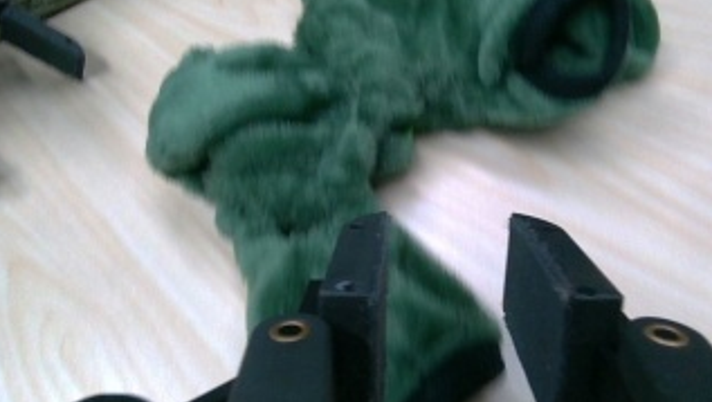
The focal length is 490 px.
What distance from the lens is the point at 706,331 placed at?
14.2cm

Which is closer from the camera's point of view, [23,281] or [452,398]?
[452,398]

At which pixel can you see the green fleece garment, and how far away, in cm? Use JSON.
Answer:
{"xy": [373, 135], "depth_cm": 18.4}

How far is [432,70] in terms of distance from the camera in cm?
19.3

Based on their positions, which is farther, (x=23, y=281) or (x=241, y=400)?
(x=23, y=281)

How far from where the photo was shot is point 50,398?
0.174m

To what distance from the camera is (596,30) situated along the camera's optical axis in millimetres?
172

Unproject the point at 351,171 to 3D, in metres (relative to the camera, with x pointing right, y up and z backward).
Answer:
(-0.001, 0.010, -0.174)

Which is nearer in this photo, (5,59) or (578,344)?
(578,344)

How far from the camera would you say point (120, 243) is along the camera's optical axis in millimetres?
212

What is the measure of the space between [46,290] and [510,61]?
0.202 m

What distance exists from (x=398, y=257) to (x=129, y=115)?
0.592ft

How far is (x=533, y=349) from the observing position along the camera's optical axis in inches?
3.27

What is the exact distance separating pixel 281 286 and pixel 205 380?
0.046 m

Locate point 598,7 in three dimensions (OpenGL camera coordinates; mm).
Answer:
(87, 69, -168)

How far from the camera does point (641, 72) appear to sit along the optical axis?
210 mm

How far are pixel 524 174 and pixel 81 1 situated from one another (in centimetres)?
32.9

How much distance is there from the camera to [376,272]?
79mm
